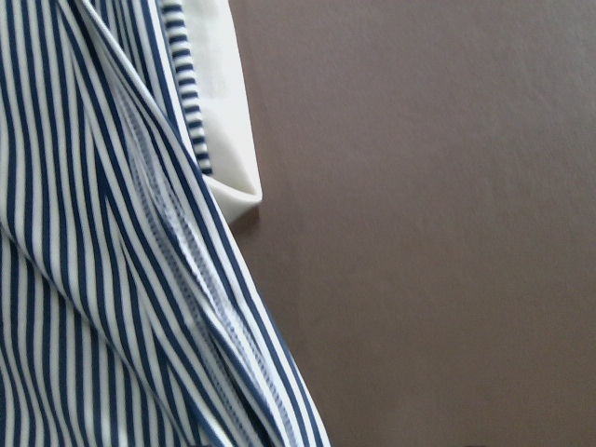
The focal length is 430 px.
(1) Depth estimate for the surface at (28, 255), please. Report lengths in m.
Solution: Around 0.178 m.
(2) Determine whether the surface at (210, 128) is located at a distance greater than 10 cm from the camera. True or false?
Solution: True.
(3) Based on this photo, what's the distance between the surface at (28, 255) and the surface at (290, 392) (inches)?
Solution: Around 4.8 in.
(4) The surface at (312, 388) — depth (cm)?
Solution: Around 18.9 cm.
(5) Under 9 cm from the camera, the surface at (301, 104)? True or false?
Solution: False.
